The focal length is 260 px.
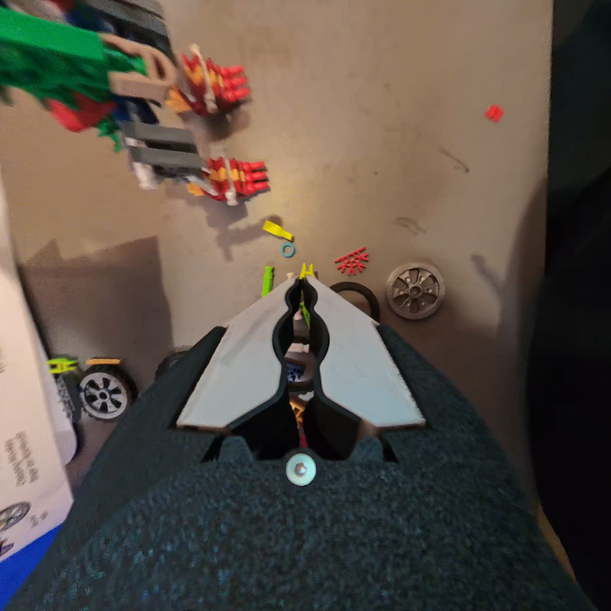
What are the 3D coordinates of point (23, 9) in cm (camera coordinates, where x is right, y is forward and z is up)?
(-7.9, 7.2, 8.3)

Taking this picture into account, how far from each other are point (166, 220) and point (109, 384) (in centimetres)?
13.4

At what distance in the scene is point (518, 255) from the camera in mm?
170

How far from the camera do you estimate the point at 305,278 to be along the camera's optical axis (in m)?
0.137

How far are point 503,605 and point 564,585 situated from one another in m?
0.014

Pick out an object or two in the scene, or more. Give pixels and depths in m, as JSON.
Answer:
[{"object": "small wheeled build", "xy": [95, 390], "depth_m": 0.199}, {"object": "grey wheel hub", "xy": [415, 291], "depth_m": 0.176}, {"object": "green rod", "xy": [267, 280], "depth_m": 0.177}, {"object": "white instruction sheet", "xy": [23, 413], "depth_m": 0.106}, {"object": "black tyre", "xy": [360, 291], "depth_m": 0.174}, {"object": "red snowflake connector", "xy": [352, 260], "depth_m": 0.174}]

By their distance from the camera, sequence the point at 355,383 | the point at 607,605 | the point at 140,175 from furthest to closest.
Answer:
the point at 607,605, the point at 140,175, the point at 355,383

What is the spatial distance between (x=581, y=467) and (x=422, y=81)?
24.7 cm

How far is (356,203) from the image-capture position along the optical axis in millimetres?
170

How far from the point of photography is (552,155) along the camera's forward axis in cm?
16.1

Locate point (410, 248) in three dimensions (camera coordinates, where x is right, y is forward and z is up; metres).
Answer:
(0.071, 0.173, 0.039)

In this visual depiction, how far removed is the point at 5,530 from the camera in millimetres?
115

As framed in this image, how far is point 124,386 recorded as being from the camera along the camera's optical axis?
0.638 feet

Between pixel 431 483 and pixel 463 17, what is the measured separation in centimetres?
23.6

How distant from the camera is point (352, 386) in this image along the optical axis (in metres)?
0.073

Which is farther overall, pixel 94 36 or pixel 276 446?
pixel 276 446

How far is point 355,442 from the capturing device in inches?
2.71

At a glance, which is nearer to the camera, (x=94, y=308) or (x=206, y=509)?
(x=206, y=509)
